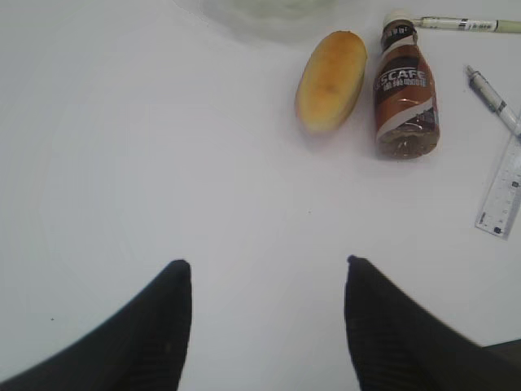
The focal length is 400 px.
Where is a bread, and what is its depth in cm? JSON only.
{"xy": [331, 81], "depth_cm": 36.8}
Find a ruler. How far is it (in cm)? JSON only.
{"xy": [496, 216], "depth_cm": 37.4}
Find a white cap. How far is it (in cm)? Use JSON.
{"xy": [399, 14], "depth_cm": 42.9}
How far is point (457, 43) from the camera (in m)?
0.460
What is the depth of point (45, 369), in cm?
6.7
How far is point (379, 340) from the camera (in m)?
0.091
